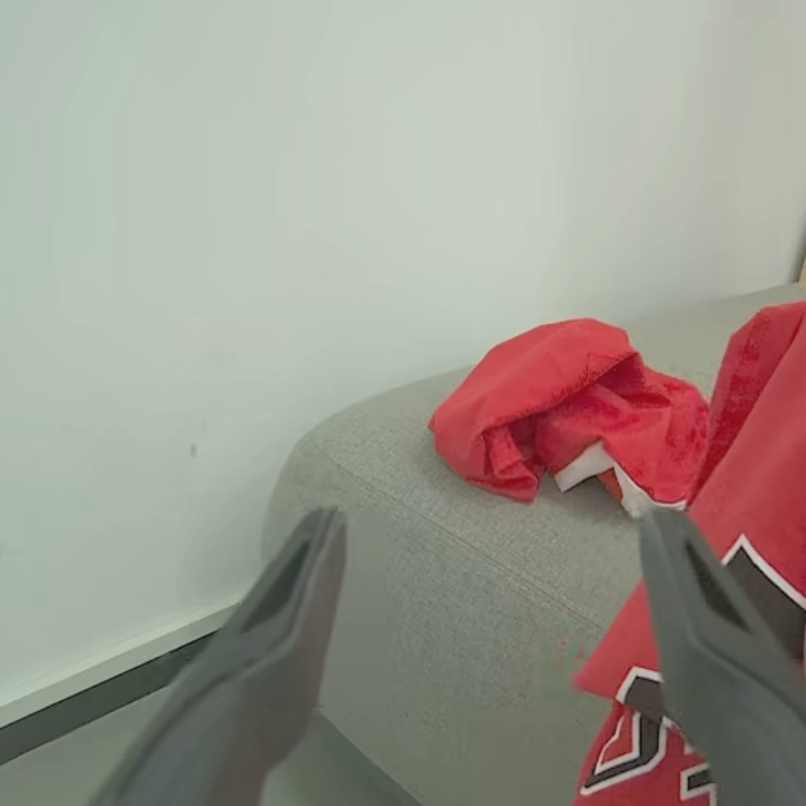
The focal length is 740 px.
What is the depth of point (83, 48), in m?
0.489
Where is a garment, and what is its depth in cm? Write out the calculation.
Location: (564, 410)
Endpoints: (560, 486), (579, 320)
Span in pixels = √((579 - 560)² + (486 - 320)²) = 167 px
Physical span ≈ 11.6 cm
Depth = focal length · physical span / span in pixels = 740 · 11.6 / 167 = 51.4 cm
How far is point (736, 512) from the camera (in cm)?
22.2
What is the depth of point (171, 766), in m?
0.069
